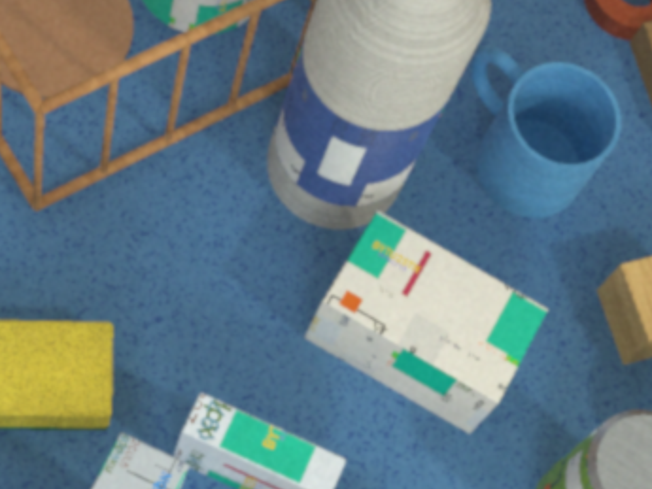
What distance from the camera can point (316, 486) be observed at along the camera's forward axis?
3.269 ft

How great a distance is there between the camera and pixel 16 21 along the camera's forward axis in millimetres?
1135

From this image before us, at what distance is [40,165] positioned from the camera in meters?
1.031

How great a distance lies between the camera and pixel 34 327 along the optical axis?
1.036 meters

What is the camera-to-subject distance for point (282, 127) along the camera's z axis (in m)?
1.068

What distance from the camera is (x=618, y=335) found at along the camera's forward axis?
112.0 cm

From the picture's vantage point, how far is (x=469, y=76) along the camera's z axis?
1.178 metres

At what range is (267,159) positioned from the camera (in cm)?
113.3
